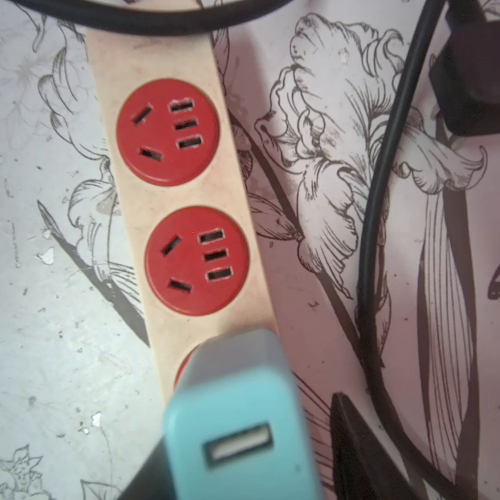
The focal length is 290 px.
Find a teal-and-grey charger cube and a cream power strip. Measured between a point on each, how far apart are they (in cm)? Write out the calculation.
Teal-and-grey charger cube: pixel (241, 398), depth ~ 5.8 cm
Cream power strip: pixel (149, 54), depth ~ 10.6 cm
Gap across the image ~ 10.3 cm
Depth gap = 10.6 - 5.8 = 4.8 cm
Straight-line distance = sqrt(gap across the image**2 + depth gap**2) = sqrt(10.3**2 + 4.8**2) = 11.4 cm
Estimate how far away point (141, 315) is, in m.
0.131
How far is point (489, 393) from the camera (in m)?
0.133
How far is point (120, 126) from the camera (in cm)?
10.3
